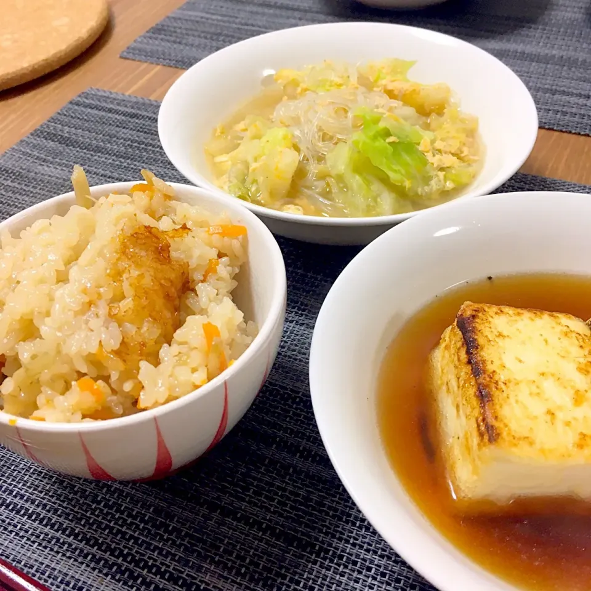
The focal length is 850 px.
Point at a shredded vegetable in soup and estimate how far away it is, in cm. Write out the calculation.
Pixel: (348, 143)
Edge pixels: (205, 148), (476, 138)
Apparent size = sqrt((476 - 205)^2 + (148 - 138)^2) = 271 px
Physical size ≈ 11.2 cm
Depth = focal length * physical size / apparent size = 850 * 11.2 / 271 = 35.1 cm
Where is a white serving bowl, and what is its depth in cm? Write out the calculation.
Pixel: (346, 44)
Edge pixels: (161, 109), (530, 100)
Apparent size = sqrt((530 - 161)^2 + (109 - 100)^2) = 369 px
Physical size ≈ 16.4 cm
Depth = focal length * physical size / apparent size = 850 * 16.4 / 369 = 37.8 cm
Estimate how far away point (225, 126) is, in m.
0.381
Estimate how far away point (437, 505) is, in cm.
25.6
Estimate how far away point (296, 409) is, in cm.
28.7
